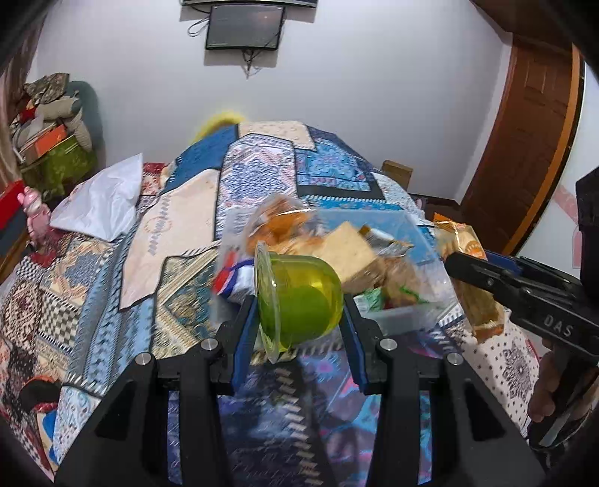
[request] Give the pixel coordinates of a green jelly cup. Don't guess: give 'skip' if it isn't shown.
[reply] (299, 299)
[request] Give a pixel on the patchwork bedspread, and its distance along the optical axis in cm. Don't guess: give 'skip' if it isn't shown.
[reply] (157, 262), 29.3 cm
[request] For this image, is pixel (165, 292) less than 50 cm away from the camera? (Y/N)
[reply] Y
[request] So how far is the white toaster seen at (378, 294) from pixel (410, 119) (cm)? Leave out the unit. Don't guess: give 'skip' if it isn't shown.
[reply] skip
